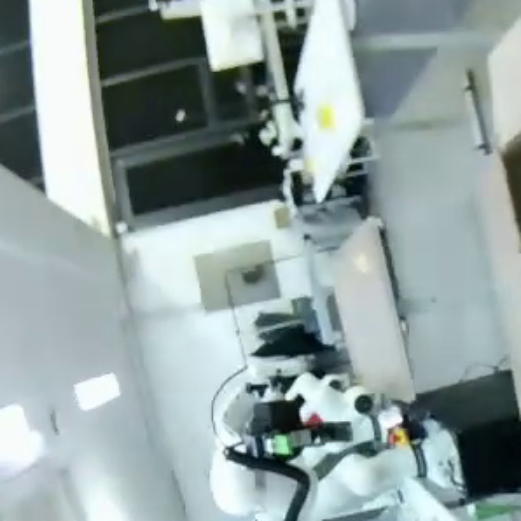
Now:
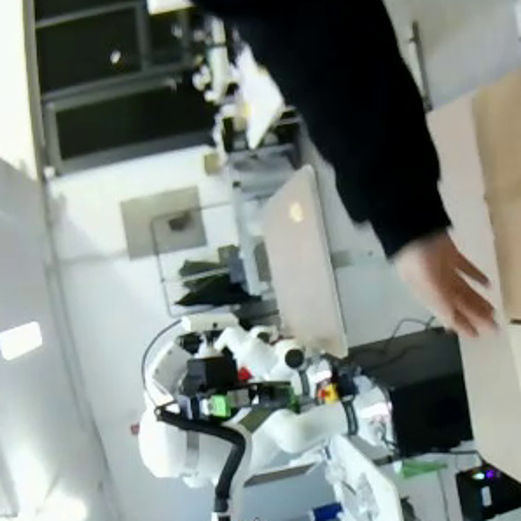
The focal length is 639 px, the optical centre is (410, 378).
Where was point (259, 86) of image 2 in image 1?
[322, 141]
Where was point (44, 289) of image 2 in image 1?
[120, 341]
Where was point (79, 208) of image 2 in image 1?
[153, 263]
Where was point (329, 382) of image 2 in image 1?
[400, 426]
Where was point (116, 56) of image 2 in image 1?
[181, 115]
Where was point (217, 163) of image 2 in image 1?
[288, 217]
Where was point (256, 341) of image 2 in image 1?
[327, 388]
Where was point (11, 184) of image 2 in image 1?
[84, 240]
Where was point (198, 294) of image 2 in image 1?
[273, 345]
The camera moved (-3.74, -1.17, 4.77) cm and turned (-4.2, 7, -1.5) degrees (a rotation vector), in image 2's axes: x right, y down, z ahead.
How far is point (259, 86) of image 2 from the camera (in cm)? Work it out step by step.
Same point in image 1: (322, 141)
Lens distortion: too large to triangulate
Depth by eye ≈ 212.6 cm
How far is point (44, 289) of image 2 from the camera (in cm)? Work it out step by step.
Same point in image 1: (120, 341)
Lens distortion: too large to triangulate
Depth by eye ≈ 459.7 cm
